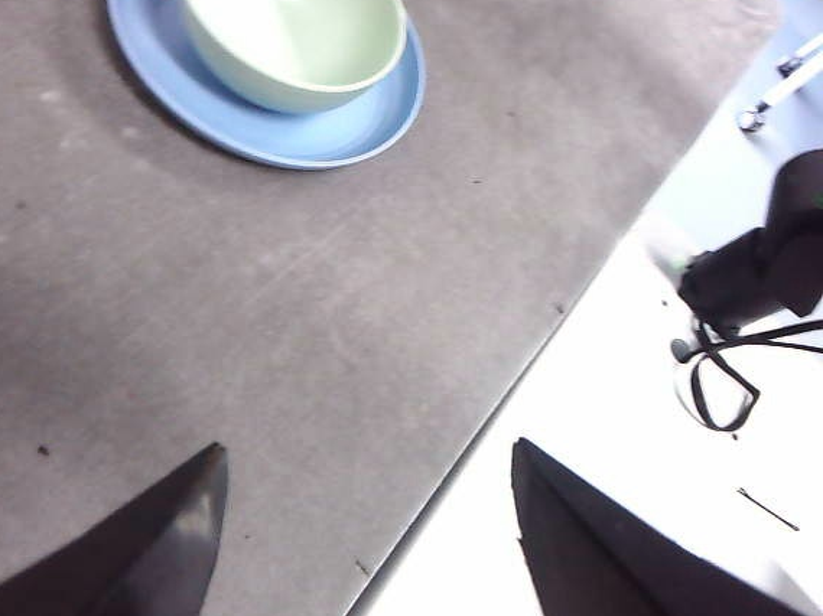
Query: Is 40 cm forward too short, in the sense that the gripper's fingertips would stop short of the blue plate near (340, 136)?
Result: No.
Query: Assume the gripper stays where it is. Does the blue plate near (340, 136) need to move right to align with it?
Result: Yes.
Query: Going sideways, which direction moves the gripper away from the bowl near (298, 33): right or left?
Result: right
